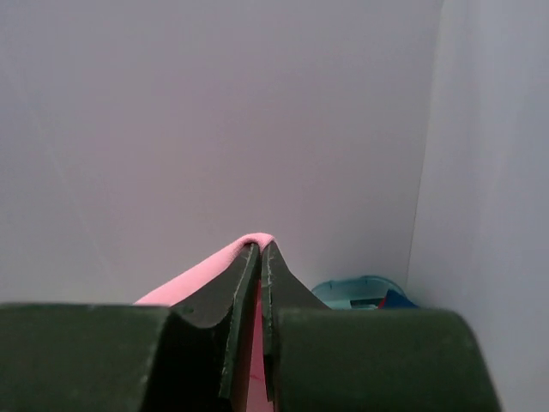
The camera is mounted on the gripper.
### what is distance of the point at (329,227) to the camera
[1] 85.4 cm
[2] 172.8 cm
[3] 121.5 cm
1

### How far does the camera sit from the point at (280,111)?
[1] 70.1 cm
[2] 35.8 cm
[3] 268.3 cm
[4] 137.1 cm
1

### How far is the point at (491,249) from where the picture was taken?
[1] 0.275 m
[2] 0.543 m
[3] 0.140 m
2

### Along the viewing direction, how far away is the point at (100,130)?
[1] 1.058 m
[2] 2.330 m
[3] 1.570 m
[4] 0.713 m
4

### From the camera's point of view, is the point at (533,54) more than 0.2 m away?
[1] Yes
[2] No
1

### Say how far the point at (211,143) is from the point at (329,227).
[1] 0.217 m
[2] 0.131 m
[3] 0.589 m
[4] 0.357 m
4

